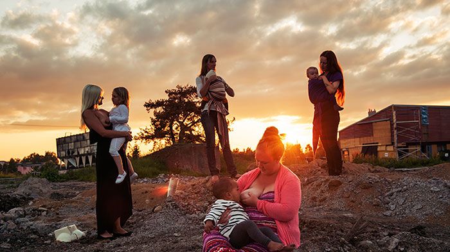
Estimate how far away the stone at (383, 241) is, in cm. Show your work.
Endpoints: (377, 241), (390, 241)
Actual size ≈ 15.3 cm
Size in the image = 390 − 377 = 13 px
Focal length ≈ 420 px
Depth = focal length × actual size ÷ size in the image = 420 × 15.3 ÷ 13 = 494.3 cm
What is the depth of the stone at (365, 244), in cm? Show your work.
Endpoints: (357, 244), (373, 244)
Actual size ≈ 19.8 cm
Size in the image = 373 − 357 = 16 px
Depth = focal length × actual size ÷ size in the image = 420 × 19.8 ÷ 16 = 519.8 cm
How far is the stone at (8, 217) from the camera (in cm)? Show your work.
Endpoints: (0, 217), (15, 217)
Actual size ≈ 33.0 cm
Size in the image = 15 − 0 = 15 px
Depth = focal length × actual size ÷ size in the image = 420 × 33.0 ÷ 15 = 924.0 cm
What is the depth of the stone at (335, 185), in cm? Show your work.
Endpoints: (328, 184), (341, 184)
Actual size ≈ 28.1 cm
Size in the image = 341 − 328 = 13 px
Depth = focal length × actual size ÷ size in the image = 420 × 28.1 ÷ 13 = 907.8 cm
